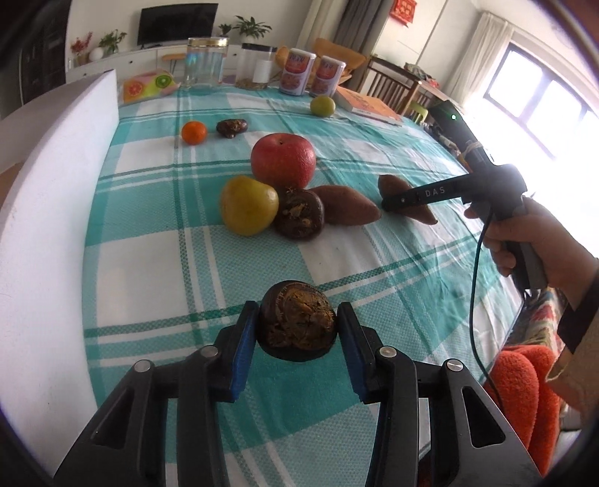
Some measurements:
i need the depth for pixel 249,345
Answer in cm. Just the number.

8.9

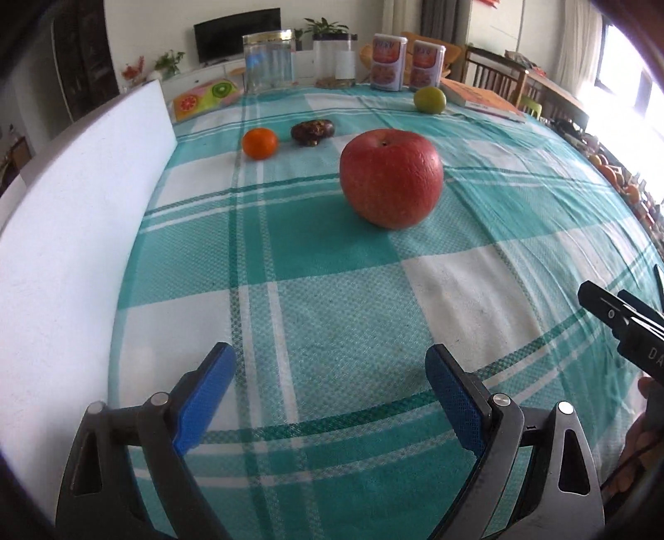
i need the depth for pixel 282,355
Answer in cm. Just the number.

11.7

